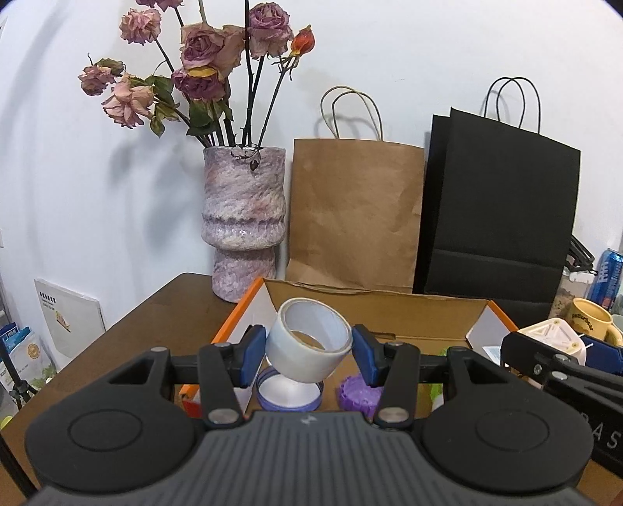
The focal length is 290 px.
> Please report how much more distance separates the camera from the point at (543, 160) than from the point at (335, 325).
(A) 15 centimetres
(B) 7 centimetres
(A)
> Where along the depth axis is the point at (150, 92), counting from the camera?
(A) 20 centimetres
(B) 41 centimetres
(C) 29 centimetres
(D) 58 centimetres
(C)
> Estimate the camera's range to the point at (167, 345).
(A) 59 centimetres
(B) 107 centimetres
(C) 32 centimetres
(C)
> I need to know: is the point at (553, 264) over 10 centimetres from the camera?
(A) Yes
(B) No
(A)
